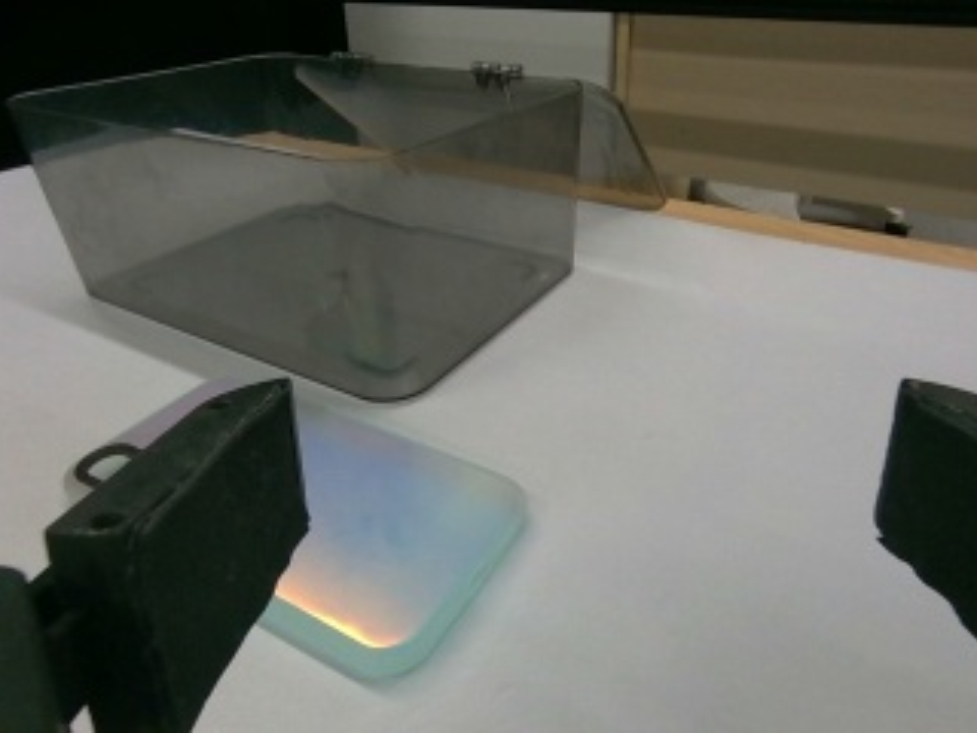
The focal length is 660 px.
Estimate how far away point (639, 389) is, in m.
0.27
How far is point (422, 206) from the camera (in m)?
0.23
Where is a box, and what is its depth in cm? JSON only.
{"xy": [309, 215], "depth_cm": 23.0}
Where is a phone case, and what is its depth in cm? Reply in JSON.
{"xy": [395, 529], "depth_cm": 20.9}
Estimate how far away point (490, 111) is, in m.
0.36
